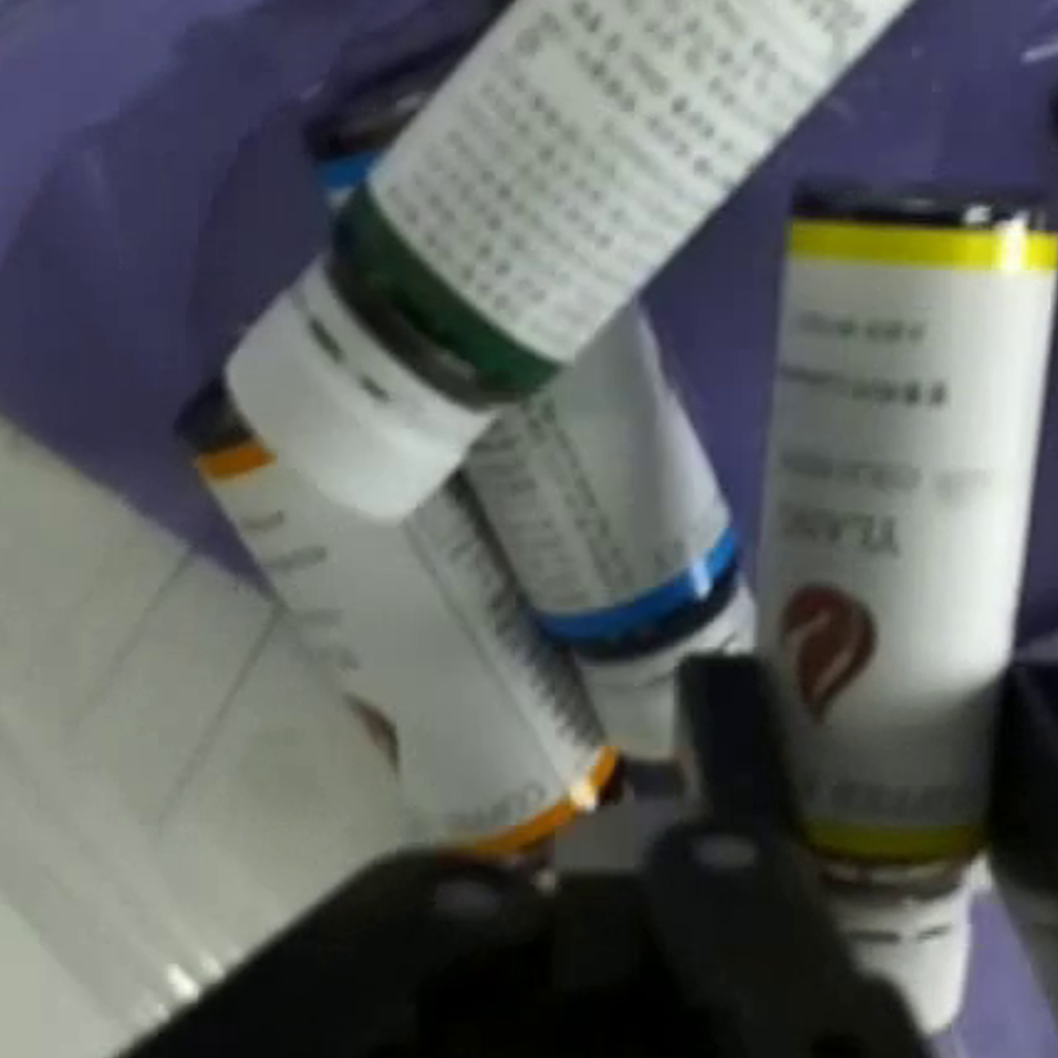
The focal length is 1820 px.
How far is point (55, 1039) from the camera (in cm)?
25.2
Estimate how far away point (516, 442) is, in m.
0.181
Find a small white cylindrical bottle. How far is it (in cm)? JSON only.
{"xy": [903, 472], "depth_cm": 15.5}
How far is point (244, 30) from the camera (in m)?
0.188
